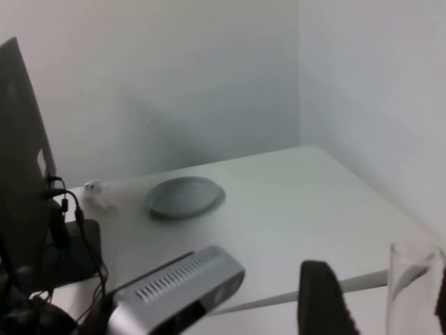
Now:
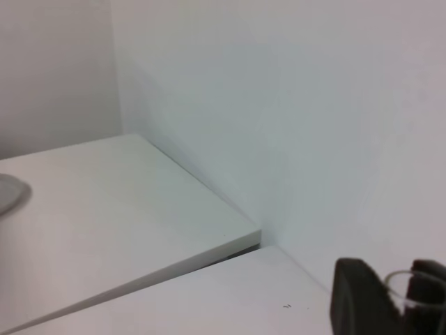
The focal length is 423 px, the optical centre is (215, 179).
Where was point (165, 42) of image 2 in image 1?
[354, 57]
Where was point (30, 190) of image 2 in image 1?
[224, 193]
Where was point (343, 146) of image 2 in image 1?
out of view
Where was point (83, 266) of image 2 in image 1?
[270, 265]
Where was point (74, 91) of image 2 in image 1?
[260, 106]
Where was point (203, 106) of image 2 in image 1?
[393, 119]
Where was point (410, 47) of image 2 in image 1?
out of view
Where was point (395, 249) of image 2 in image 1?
out of view
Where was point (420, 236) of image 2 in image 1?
out of view
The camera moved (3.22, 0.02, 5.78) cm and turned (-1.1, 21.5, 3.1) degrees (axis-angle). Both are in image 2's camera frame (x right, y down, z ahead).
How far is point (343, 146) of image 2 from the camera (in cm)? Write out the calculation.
Match in image 1: out of view, so can't triangulate
Estimated depth ~ 53.5 cm
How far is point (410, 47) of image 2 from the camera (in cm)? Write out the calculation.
Match in image 1: out of view, so can't triangulate
Estimated depth ~ 42.2 cm
